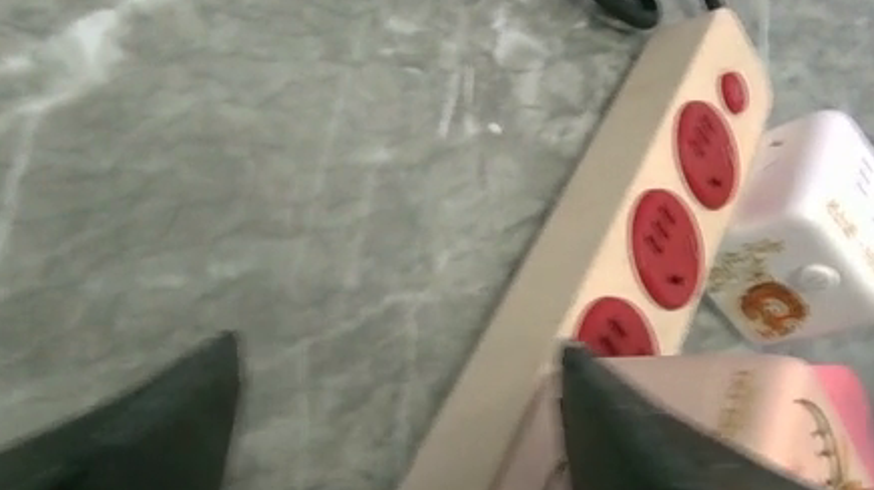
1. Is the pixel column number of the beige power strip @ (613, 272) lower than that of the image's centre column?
No.
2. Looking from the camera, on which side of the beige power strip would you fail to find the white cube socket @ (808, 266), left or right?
Left.
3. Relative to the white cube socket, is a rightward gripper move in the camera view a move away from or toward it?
Toward.
